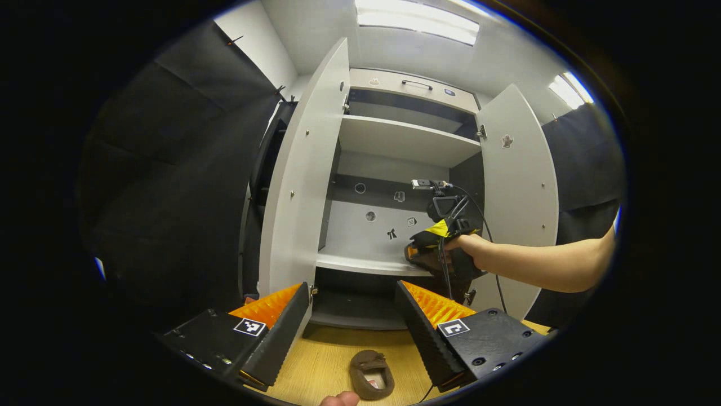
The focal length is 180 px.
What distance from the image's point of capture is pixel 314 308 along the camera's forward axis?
49.7 cm

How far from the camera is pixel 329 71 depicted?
0.24m

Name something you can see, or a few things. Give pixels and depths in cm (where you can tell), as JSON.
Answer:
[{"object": "wooden desk", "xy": [326, 361]}, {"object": "shoe", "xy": [371, 375]}, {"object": "white cabinet", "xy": [394, 146], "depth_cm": 64.9}]

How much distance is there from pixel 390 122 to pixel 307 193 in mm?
376

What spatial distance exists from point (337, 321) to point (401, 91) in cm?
87.5

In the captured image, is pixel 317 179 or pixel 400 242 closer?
pixel 317 179

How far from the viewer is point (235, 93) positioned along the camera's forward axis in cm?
58.8

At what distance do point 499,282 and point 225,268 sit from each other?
3.827 feet

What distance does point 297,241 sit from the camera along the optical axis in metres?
0.26

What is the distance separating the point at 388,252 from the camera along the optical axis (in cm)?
72.6

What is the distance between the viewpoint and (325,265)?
435 millimetres

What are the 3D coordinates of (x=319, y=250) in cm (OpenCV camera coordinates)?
(-14.0, 18.2, 60.4)

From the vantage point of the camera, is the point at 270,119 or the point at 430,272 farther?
the point at 270,119

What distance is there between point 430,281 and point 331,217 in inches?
20.16

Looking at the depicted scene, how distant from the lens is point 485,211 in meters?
0.45

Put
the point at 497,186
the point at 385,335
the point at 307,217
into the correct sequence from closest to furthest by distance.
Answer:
the point at 307,217 → the point at 497,186 → the point at 385,335

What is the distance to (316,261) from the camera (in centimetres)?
43.1

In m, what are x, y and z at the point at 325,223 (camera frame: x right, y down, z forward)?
(-0.123, 0.073, 0.634)
